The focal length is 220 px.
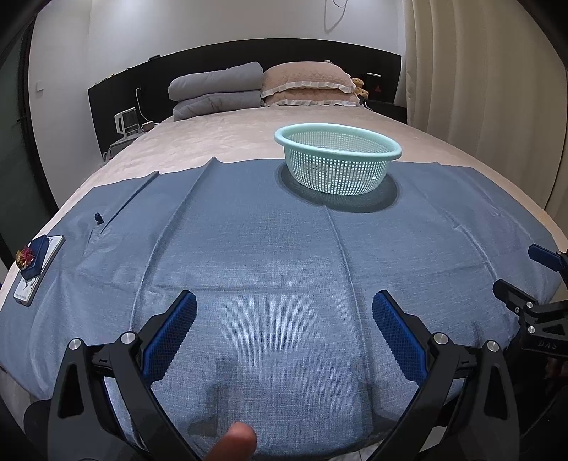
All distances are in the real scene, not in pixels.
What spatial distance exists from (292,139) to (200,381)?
0.383 metres

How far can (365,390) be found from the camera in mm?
123

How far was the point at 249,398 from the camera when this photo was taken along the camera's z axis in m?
0.124

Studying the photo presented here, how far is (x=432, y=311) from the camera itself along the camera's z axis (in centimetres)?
16.2

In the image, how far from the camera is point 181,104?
1153mm

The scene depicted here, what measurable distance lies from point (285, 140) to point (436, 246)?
0.245 meters

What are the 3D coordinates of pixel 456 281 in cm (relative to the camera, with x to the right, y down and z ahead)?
(19.3, 5.7, 18.2)

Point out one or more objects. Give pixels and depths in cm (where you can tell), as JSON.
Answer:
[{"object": "white card", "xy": [27, 291]}, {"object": "mint basket", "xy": [337, 159], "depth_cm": 25.4}, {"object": "blue cloth", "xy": [284, 248], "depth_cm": 23.2}, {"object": "dark blue box", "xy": [36, 255]}]

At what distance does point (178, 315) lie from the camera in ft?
0.285

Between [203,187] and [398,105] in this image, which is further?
[398,105]

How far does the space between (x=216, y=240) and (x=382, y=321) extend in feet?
0.642

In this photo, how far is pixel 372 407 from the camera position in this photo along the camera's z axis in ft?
0.364

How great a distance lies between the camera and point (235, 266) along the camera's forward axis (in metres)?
0.213

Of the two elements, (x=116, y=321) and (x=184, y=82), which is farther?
(x=184, y=82)

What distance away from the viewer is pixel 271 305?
181mm

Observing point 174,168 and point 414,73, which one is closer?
point 174,168

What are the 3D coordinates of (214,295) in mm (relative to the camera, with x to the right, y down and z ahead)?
(-63, 60, 188)

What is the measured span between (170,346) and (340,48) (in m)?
2.124
